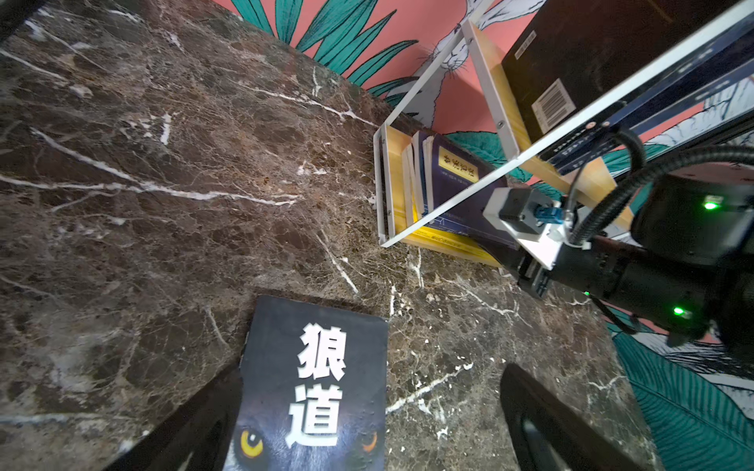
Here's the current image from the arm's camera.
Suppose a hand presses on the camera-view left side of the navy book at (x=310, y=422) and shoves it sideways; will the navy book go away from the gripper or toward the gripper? toward the gripper
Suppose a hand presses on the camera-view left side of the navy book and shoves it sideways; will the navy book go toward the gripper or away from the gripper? toward the gripper
